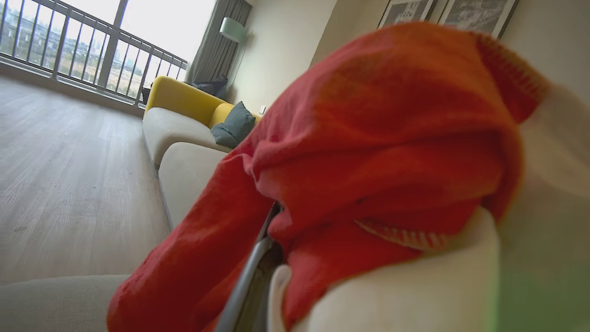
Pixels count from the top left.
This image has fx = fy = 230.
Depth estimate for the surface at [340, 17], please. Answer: 1941 millimeters
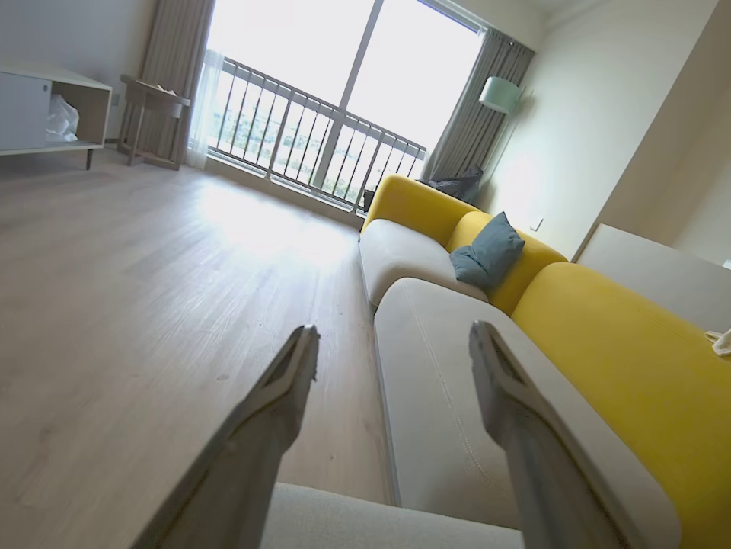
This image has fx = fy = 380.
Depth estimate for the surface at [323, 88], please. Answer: 3340 millimeters
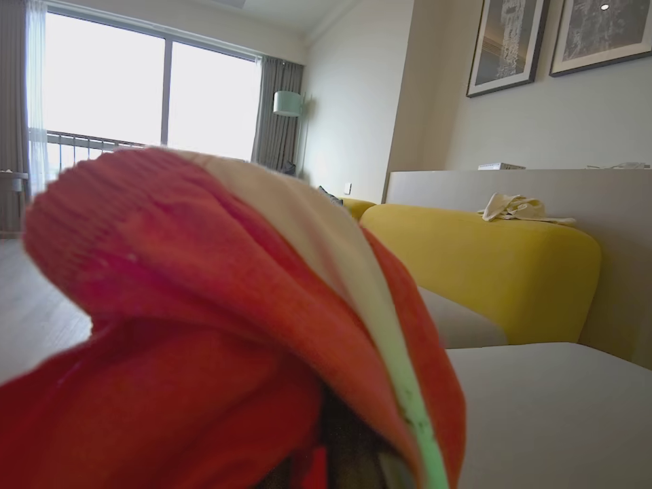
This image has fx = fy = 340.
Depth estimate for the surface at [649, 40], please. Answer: 1234 millimeters
